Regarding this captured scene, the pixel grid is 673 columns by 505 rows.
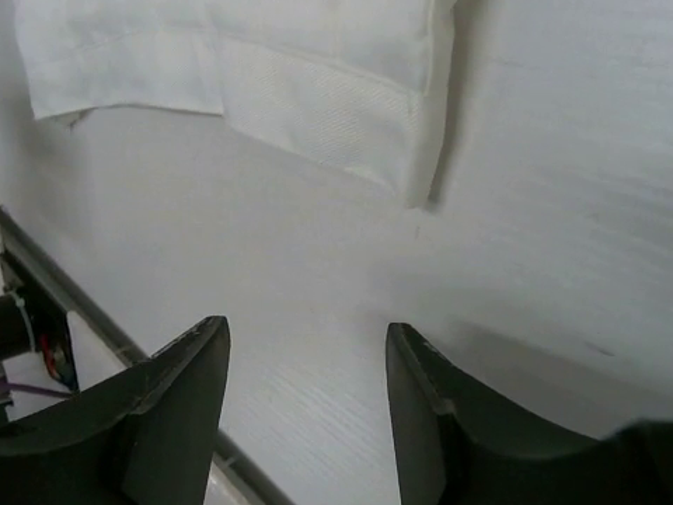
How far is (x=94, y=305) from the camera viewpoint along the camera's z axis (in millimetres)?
426

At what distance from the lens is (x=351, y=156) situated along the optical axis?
17.9 cm

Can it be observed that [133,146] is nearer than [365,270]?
No

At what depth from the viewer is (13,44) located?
414 mm

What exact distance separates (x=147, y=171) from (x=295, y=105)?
5.58 inches

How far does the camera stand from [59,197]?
16.61 inches

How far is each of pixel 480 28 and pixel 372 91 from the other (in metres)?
0.04

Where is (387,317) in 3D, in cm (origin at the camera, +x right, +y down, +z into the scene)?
(1.8, 2.2, 18.9)

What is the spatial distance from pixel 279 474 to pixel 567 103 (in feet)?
0.73

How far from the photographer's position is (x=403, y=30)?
0.15m

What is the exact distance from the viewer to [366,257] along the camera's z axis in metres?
0.19

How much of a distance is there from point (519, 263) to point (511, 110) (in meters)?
0.04

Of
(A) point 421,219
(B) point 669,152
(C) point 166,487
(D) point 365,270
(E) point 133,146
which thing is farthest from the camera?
(E) point 133,146

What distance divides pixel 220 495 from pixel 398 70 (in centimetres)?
26.6

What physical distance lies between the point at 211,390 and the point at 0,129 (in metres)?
0.49

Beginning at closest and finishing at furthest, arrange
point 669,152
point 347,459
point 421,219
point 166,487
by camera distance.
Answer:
1. point 166,487
2. point 669,152
3. point 421,219
4. point 347,459

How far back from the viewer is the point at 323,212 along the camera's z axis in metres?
0.20

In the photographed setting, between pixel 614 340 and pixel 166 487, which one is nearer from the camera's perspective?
pixel 166 487

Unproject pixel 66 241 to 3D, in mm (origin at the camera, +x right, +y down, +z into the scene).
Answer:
(-218, -9, 439)

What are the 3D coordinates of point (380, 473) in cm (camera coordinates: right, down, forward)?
(1.7, 8.7, 21.3)

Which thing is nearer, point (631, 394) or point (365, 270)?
point (631, 394)

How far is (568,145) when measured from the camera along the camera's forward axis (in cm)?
13.0

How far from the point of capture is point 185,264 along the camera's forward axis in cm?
29.3
